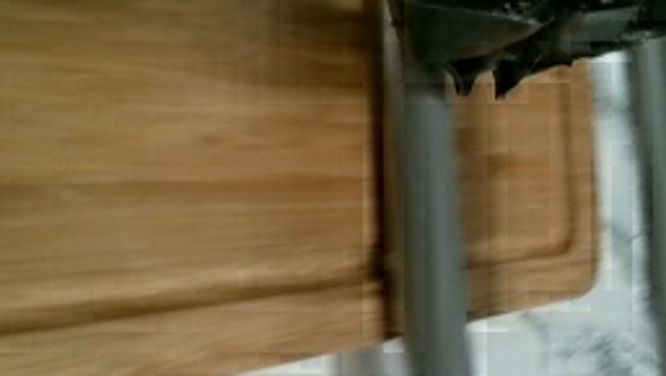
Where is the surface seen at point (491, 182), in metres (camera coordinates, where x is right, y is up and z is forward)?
(0.047, 0.002, 0.236)

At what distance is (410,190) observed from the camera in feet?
0.632

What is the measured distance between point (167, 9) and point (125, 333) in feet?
0.221

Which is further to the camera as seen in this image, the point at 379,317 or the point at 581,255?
the point at 581,255

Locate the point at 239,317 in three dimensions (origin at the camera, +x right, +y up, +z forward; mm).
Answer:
(-20, -27, 167)

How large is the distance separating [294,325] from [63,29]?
7.7 cm

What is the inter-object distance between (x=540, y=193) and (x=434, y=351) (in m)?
0.090

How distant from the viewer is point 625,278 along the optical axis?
317 mm

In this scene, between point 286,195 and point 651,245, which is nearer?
point 286,195

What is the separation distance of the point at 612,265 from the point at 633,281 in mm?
16

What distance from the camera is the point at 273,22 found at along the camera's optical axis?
0.615ft

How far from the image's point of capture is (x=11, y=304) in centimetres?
13.7

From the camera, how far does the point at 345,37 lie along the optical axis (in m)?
0.203

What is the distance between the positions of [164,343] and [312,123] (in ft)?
0.211

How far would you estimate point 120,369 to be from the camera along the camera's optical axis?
0.484 ft

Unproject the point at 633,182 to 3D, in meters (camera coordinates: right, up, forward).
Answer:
(0.126, 0.002, 0.335)

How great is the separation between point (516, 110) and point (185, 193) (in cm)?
12.7

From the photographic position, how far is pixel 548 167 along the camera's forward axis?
0.259 meters

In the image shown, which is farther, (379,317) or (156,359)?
(379,317)

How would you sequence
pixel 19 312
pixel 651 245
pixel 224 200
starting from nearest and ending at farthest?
pixel 19 312 → pixel 224 200 → pixel 651 245

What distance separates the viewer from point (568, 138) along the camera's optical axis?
271 millimetres

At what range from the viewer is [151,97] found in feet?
0.534

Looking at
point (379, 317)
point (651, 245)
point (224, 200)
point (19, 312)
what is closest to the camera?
point (19, 312)
